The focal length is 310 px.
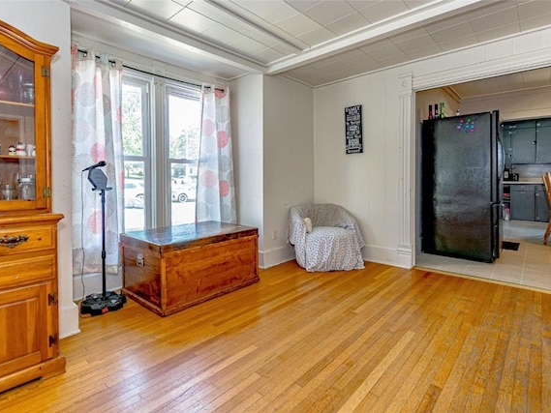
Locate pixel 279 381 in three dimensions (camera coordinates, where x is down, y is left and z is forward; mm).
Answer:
(978, -21, 1752)

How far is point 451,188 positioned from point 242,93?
121 inches

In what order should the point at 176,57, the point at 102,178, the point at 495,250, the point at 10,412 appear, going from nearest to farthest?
the point at 10,412
the point at 102,178
the point at 176,57
the point at 495,250

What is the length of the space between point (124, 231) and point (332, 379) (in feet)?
8.12

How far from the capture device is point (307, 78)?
4290mm

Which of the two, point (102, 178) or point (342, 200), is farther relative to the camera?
point (342, 200)

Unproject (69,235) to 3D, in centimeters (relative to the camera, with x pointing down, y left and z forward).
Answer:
(21, 149, 225)

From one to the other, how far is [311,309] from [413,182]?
2.19 meters

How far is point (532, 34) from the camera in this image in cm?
302

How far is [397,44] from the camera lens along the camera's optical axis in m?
3.25

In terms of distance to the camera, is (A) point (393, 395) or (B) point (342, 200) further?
(B) point (342, 200)

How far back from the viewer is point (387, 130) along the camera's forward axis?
4.02m

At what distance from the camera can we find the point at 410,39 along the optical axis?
3140 millimetres

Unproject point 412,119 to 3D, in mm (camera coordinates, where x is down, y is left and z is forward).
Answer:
(-1060, -1658, 3835)

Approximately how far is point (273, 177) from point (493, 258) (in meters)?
2.99

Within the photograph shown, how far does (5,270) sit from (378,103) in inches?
159

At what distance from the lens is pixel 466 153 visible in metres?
4.08

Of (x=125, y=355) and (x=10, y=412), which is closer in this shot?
(x=10, y=412)

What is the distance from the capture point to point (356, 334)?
2.28 m

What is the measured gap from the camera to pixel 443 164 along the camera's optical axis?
14.1ft

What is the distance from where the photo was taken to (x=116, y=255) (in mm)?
3069

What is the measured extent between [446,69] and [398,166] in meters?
1.18

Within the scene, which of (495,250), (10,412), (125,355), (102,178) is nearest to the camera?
(10,412)
